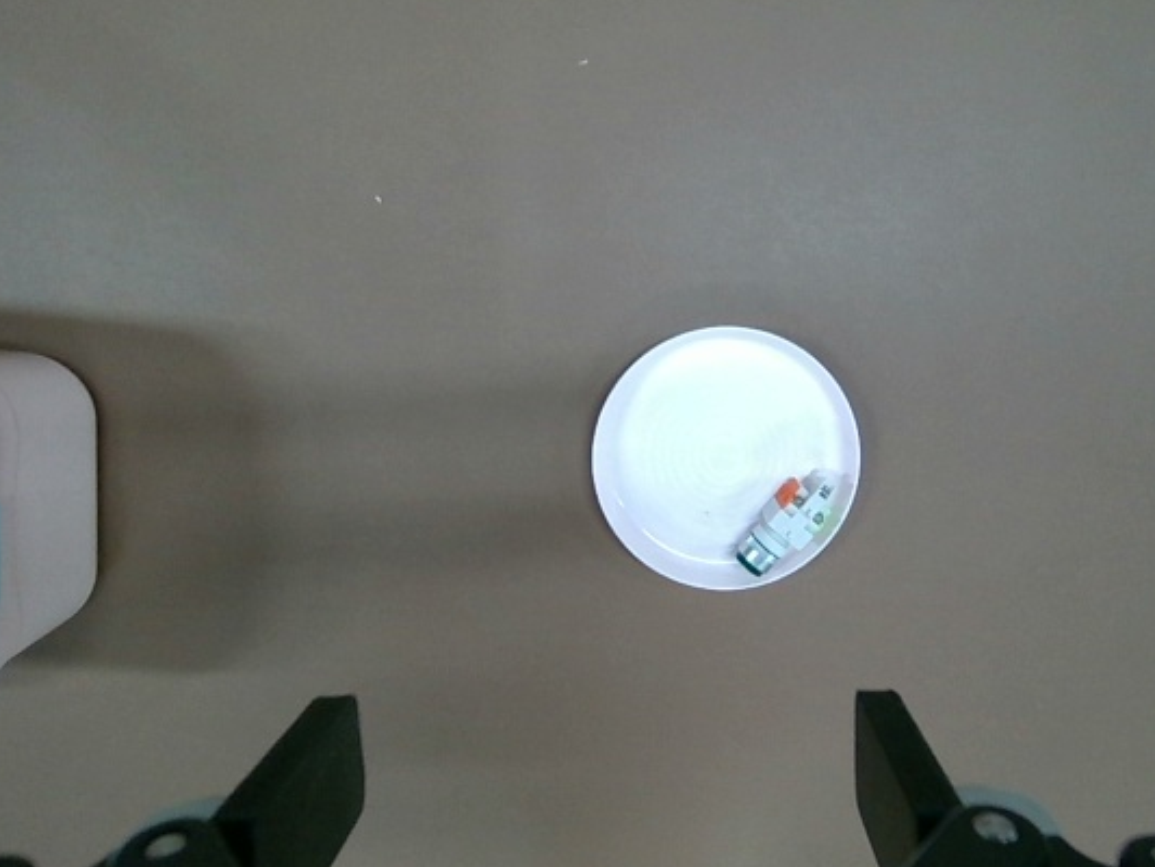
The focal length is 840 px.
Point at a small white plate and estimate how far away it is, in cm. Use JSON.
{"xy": [724, 412], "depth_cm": 58.6}
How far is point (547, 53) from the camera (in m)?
0.559
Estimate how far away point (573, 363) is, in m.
0.586
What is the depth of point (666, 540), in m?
0.598
